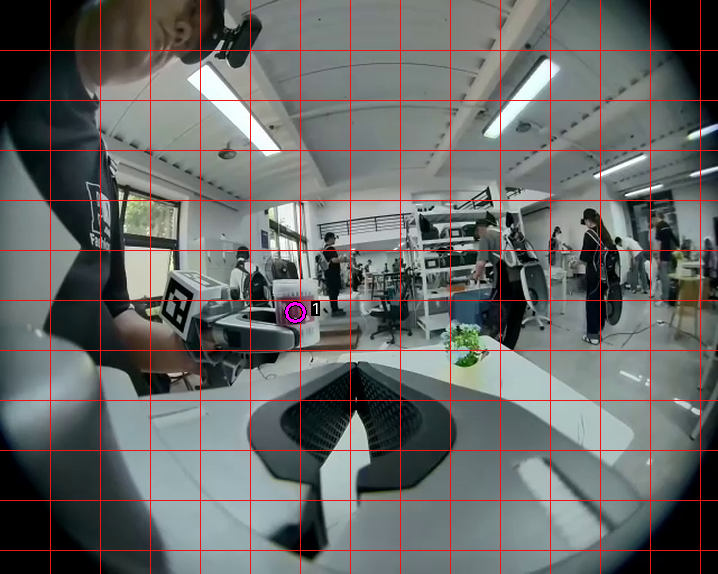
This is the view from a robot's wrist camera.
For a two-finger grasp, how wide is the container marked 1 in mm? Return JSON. {"value_mm": 47}
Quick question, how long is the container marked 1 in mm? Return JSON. {"value_mm": 74}
